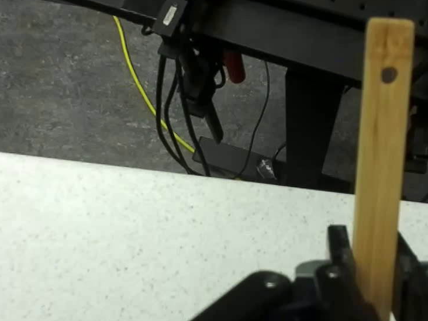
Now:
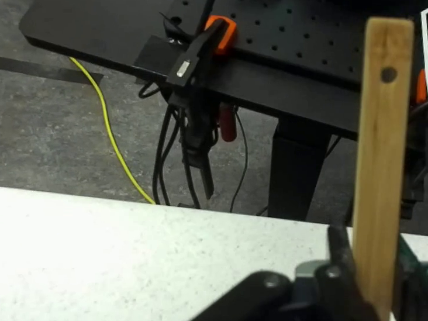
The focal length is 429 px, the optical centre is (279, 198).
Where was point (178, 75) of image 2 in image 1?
[164, 23]
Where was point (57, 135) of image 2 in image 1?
[77, 66]
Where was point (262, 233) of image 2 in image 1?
[254, 200]
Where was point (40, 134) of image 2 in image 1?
[60, 65]
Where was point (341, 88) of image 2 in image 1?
[351, 29]
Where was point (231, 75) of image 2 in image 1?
[228, 17]
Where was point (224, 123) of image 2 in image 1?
[230, 63]
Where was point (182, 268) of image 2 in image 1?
[172, 236]
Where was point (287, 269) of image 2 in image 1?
[280, 239]
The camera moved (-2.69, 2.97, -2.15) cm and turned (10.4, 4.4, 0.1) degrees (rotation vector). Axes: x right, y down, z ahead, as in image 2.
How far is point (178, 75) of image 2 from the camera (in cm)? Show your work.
Same point in image 1: (164, 23)
Lens distortion: small
With the camera's turn undone = (164, 23) rotated by (-10.4, -4.4, -0.1) degrees = (135, 106)
Disparity in x = 135 − 178 = -43 px
Pixels from centre = 135 − 279 = -144 px
Depth = (focal length × move right − pixels from centre × move ahead) ÷ disparity = (429 × (-2.69) − (-144) × (-2.15)) ÷ (-43) = (-1154.01 − 309.6) ÷ (-43) = -1463.61 ÷ (-43) = 34.0 cm
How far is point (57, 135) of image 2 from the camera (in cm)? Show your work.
Same point in image 1: (77, 66)
Lens distortion: small
With the camera's turn undone = (77, 66) rotated by (-10.4, -4.4, -0.1) degrees = (44, 145)
Disparity in x = 44 − 57 = -13 px
Pixels from centre = 44 − 279 = -235 px
Depth = (focal length × move right − pixels from centre × move ahead) ÷ disparity = (429 × (-2.69) − (-235) × (-2.15)) ÷ (-13) = (-1154.01 − 505.25) ÷ (-13) = -1659.26 ÷ (-13) = 127.6 cm
